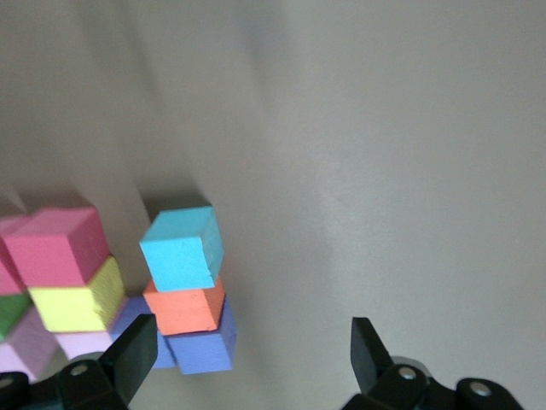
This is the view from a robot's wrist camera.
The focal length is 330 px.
Input: is the light blue block at pixel (181, 245) thinner than 6.4 inches across
Output: yes
Input: Estimate the distance between the camera and the purple block at pixel (201, 352). (in inches)
Output: 14.4 inches.
